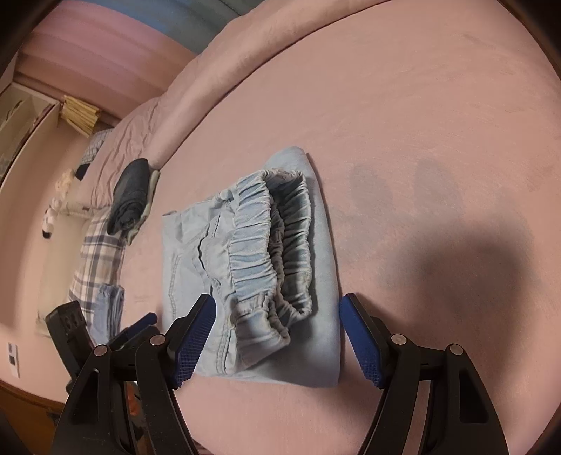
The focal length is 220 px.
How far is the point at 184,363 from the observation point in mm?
67

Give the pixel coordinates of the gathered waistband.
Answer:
(266, 245)

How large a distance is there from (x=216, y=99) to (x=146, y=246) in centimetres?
41.2

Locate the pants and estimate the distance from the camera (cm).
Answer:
[325, 265], 12.5 cm

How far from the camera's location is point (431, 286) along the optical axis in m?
0.086

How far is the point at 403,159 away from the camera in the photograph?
0.380 feet

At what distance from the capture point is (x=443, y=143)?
98 millimetres

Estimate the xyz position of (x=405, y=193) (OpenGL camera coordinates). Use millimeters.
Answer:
(75, 27, -110)

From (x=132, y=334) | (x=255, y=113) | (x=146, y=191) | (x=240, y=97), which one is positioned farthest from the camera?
(x=146, y=191)

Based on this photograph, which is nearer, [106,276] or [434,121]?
[434,121]

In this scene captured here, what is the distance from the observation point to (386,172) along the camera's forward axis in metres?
0.122

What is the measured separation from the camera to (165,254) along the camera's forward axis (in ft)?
0.848

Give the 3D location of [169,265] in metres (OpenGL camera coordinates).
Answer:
(-0.137, -0.032, -0.244)

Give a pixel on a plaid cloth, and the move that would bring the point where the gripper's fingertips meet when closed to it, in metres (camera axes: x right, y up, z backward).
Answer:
(98, 252), offset (-0.726, -0.016, -0.509)

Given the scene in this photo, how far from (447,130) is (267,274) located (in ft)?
0.490

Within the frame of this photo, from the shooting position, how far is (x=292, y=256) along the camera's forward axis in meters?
0.132

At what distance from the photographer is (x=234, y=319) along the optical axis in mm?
109

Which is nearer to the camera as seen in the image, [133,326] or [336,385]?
[336,385]

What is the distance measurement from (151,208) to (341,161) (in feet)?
1.960

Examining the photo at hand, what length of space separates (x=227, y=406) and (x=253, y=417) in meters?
0.035
